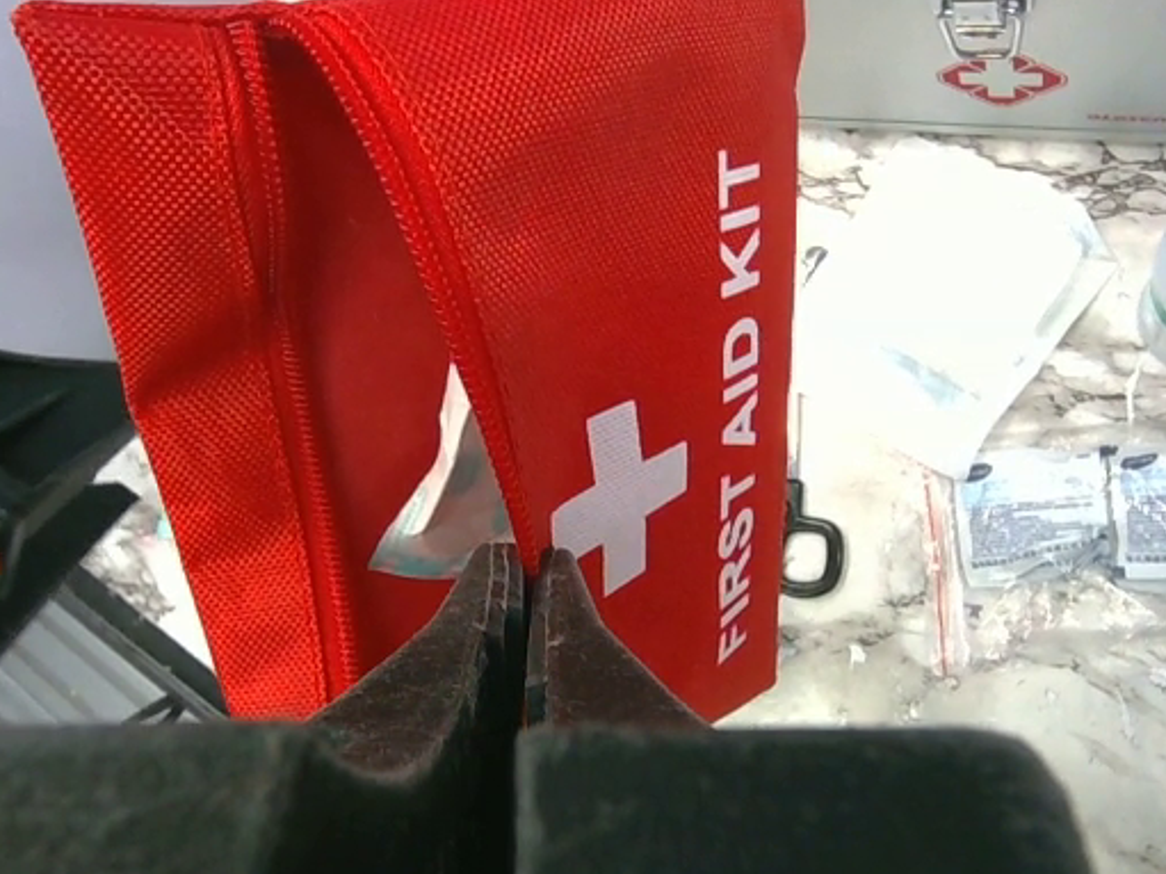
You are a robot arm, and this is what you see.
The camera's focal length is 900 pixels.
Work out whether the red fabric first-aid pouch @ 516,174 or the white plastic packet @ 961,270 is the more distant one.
the white plastic packet
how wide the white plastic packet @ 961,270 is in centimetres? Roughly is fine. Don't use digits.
nine centimetres
